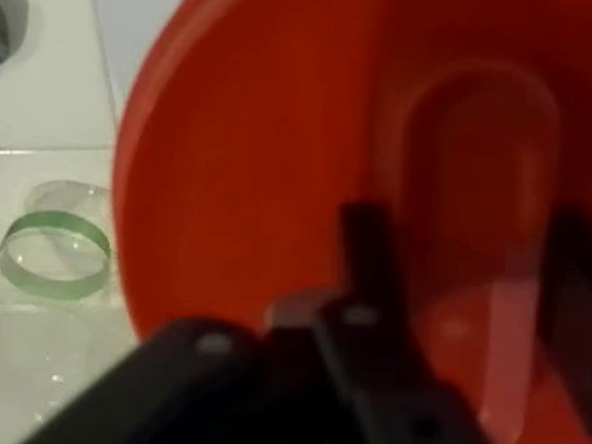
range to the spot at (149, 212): 6.3 inches
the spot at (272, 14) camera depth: 5.7 inches
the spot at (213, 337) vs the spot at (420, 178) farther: The spot at (420, 178)
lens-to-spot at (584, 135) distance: 6.2 inches
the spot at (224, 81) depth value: 5.9 inches
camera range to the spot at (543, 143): 5.8 inches
